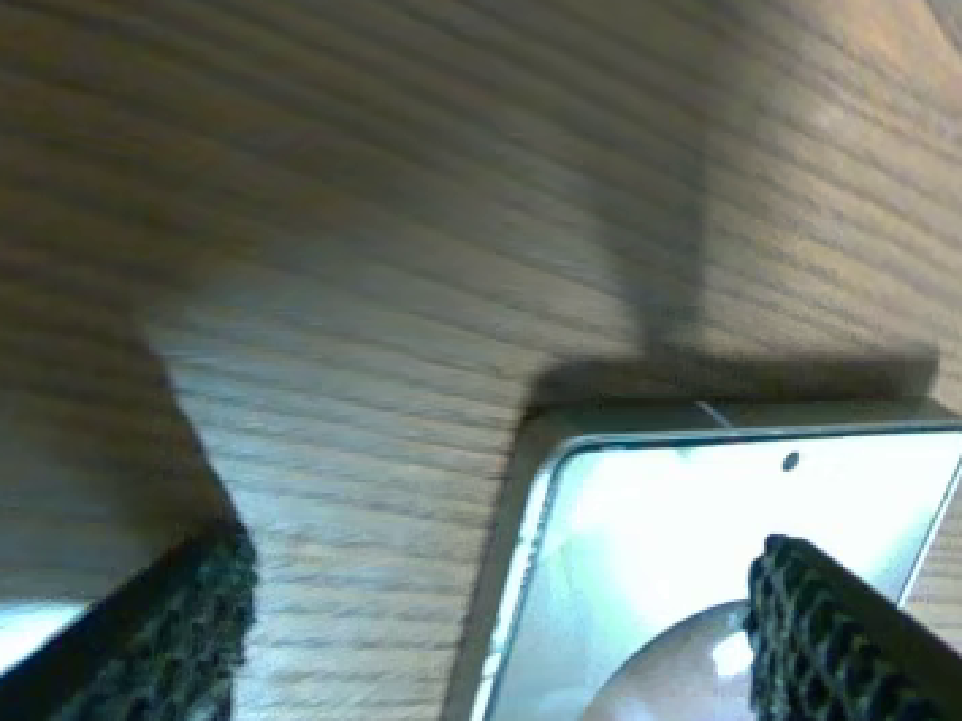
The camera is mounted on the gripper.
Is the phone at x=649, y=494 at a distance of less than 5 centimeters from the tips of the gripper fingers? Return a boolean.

true

